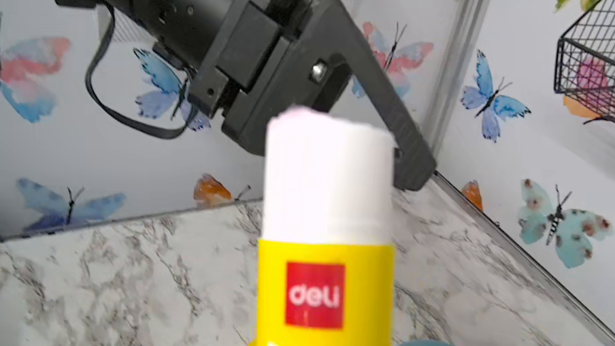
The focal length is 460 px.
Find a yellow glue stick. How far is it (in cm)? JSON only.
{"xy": [323, 343], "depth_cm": 6.5}
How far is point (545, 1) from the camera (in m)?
0.653
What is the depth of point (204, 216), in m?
0.667
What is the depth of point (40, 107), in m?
0.581
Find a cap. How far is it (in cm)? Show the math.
Location: (327, 201)
Edge pixels: (264, 173), (392, 178)
Apparent size = √((392 - 264)² + (178 - 173)²) = 128 px
Real size ≈ 2.0 cm
Distance from the camera = focal length × real size / apparent size = 460 × 2.0 / 128 = 7.2 cm
